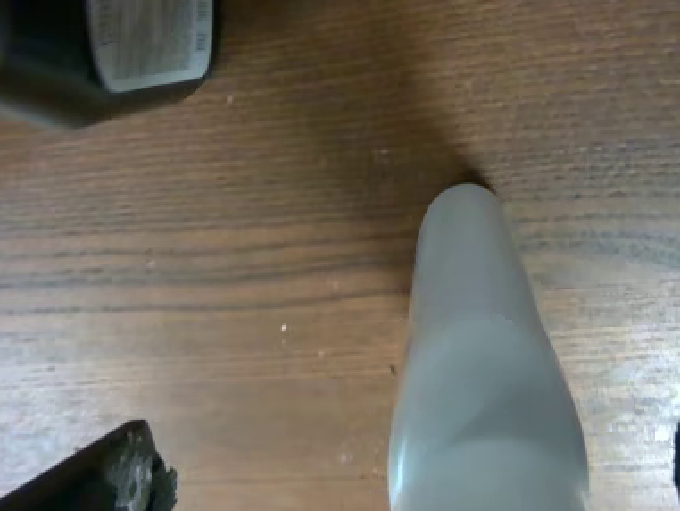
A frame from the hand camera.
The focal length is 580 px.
(1) Estimate the camera's range to the spot at pixel 563,41. [centimeters]
Solution: 15.0
(2) how much deeper in the frame is the spot at pixel 591,293 than the spot at pixel 170,99
[centimeters]
Solution: 2.4
(3) I wonder if the spot at pixel 340,335 is further away from the camera than the spot at pixel 99,54. (Y/N)
Solution: Y
(4) Is the spot at pixel 570,460 in excess of 20 centimeters from the lens? (Y/N)
Solution: N
